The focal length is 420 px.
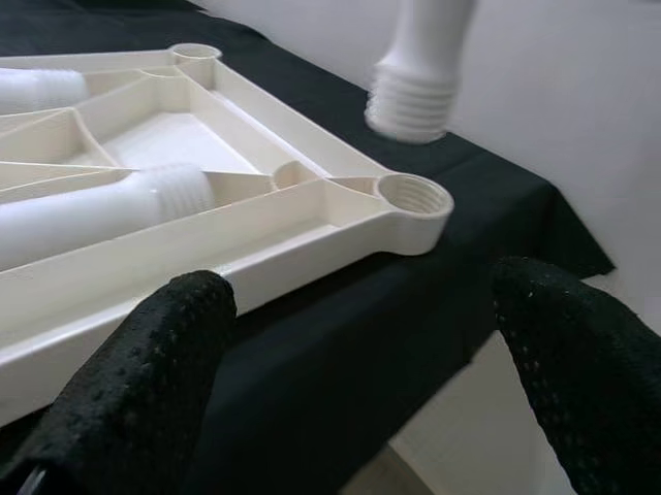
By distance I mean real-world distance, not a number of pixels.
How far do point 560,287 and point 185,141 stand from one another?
309 mm

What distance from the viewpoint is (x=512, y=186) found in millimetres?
349

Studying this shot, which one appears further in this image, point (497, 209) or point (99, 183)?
point (497, 209)

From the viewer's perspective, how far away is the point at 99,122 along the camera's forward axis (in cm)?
29.7

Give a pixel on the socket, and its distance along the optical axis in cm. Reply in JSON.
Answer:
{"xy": [410, 193], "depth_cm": 27.0}

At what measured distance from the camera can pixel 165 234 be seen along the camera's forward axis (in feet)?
0.65

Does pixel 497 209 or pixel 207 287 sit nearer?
pixel 207 287

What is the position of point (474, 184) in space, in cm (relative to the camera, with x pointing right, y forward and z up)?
(11.5, 34.0, 5.2)

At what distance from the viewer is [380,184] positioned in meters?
0.26

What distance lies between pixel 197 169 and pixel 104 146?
12.4 centimetres

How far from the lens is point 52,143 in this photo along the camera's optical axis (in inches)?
10.71

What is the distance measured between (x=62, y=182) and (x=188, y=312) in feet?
0.60

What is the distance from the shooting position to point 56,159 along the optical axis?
0.898 feet

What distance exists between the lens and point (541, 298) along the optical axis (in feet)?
0.26

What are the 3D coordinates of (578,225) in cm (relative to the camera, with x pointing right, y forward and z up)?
(20.9, 35.2, 1.8)

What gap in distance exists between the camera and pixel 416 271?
0.25 metres

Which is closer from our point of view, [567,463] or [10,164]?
[567,463]

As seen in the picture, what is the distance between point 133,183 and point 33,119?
0.14 m
